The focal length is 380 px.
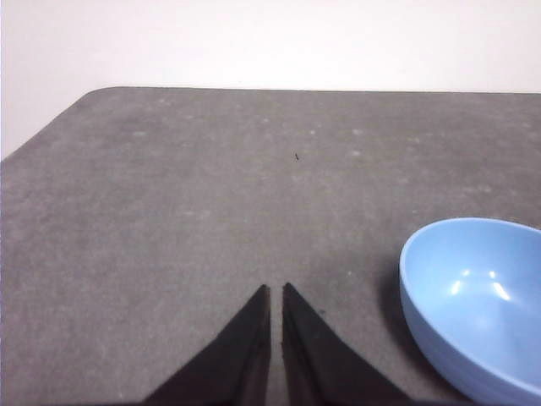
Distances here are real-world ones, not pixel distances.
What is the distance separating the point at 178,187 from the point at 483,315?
0.30m

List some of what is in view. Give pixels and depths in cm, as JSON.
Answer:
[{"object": "bowl", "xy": [478, 299], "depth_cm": 27.3}]

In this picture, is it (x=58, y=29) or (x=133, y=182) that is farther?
(x=58, y=29)

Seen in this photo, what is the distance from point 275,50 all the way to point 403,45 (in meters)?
0.23

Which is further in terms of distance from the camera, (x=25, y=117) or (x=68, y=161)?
(x=25, y=117)

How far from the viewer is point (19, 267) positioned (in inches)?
11.79

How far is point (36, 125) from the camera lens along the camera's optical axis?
2.357ft

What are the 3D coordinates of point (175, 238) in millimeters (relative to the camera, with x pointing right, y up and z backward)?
(-88, -31, -334)

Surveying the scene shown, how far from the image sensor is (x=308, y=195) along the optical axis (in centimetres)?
39.9

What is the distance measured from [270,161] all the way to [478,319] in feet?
0.91

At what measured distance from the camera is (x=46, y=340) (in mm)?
245

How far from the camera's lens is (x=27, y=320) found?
257 millimetres

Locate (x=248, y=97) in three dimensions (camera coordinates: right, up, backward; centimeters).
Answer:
(-4.9, 18.4, -66.6)

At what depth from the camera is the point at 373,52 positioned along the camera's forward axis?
2.229 ft

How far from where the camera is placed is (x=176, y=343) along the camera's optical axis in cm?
24.5

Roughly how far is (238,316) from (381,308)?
20.2cm

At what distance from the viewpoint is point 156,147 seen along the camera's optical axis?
48.8cm

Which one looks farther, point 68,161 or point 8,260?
point 68,161
